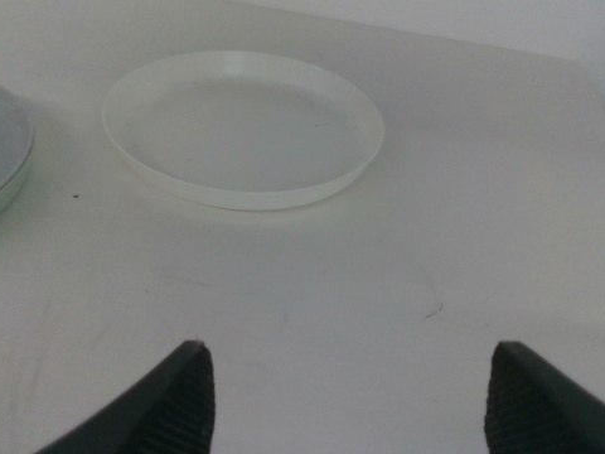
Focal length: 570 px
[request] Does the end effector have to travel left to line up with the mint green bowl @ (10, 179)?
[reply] yes
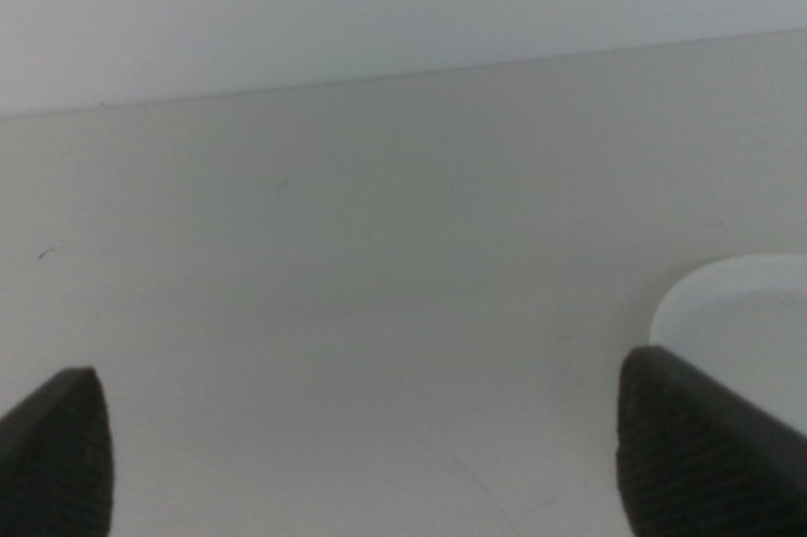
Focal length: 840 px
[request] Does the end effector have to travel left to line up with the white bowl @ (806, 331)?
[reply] no
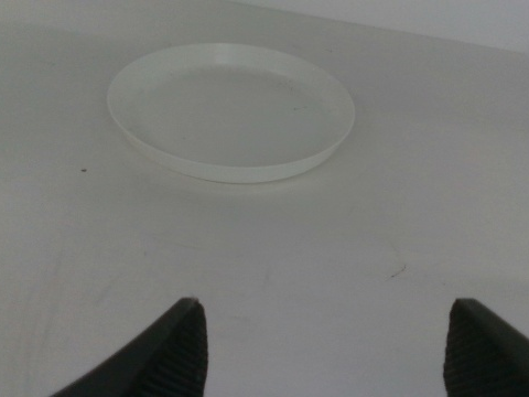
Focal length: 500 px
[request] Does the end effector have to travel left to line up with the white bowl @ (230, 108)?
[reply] yes
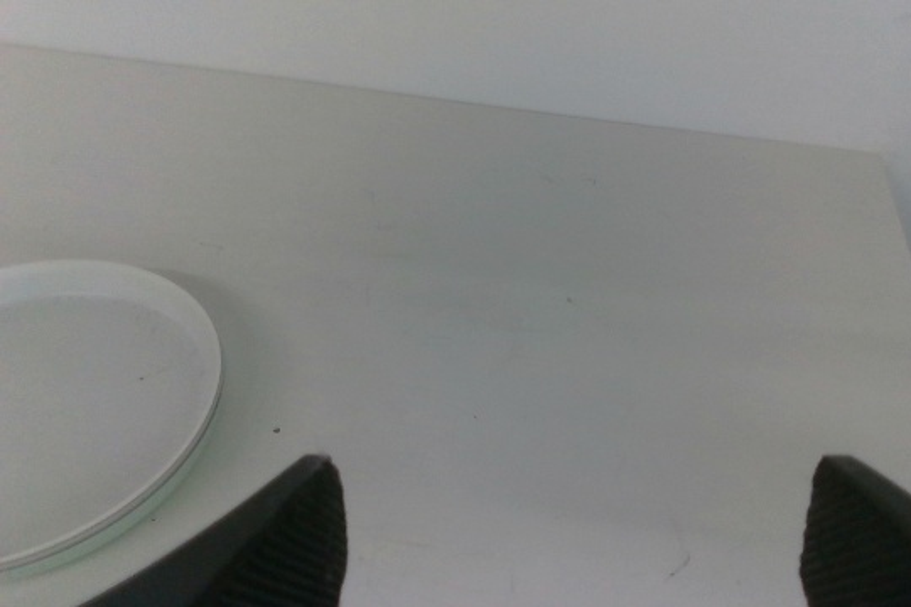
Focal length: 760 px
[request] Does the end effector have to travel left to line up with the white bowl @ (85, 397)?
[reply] yes
